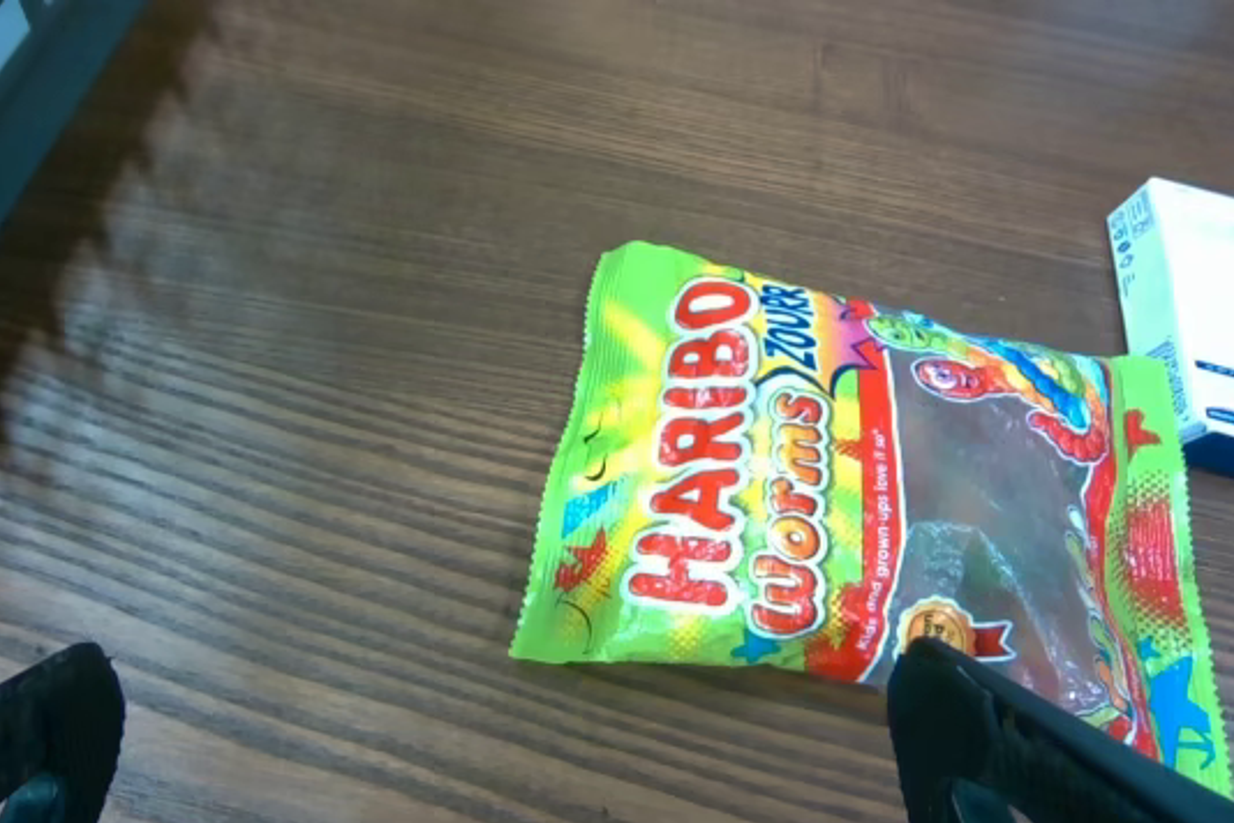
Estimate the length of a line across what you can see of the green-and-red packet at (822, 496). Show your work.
Actual size ≈ 17.7 cm
Endpoints: (560, 446), (1193, 567)
Apparent size = sqrt((1193 - 560)^2 + (567 - 446)^2) = 644 px
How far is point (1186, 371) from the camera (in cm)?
23.0
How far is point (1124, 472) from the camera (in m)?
0.214
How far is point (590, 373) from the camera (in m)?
0.232
